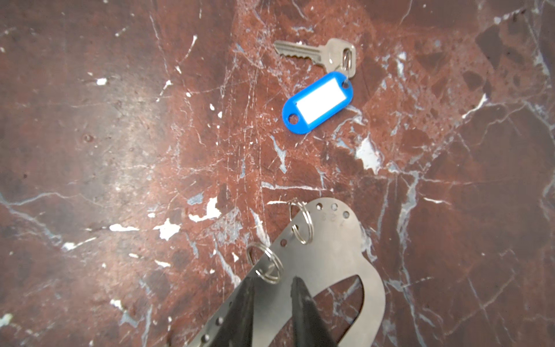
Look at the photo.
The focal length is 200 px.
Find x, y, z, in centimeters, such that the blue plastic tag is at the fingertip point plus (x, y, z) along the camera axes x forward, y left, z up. (2.5, -3.4, 9.5)
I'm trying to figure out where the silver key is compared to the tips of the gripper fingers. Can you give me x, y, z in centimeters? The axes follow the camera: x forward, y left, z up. (3.0, -4.2, 12.2)
